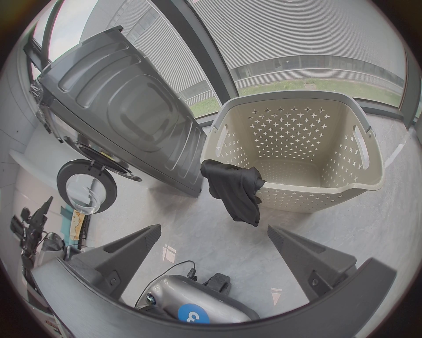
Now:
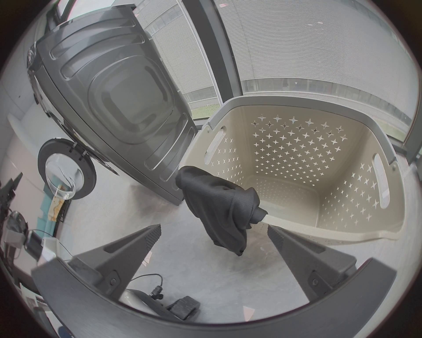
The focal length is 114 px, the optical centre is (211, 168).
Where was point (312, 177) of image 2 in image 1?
[309, 153]
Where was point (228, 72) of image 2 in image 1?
[219, 73]
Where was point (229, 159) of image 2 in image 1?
[234, 149]
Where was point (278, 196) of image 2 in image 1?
[282, 174]
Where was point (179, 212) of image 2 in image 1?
[199, 203]
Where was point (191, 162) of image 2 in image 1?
[207, 156]
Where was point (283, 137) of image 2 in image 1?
[275, 124]
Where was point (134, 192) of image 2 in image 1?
[153, 194]
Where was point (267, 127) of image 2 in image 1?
[261, 118]
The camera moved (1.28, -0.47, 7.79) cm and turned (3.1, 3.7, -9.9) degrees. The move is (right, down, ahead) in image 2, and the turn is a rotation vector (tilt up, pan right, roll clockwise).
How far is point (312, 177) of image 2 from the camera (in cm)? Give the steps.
In image 1: (309, 153)
Lens distortion: too large to triangulate
Depth ≈ 32.7 cm
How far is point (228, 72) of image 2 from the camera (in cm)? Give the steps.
In image 1: (219, 73)
Lens distortion: too large to triangulate
Depth ≈ 41.3 cm
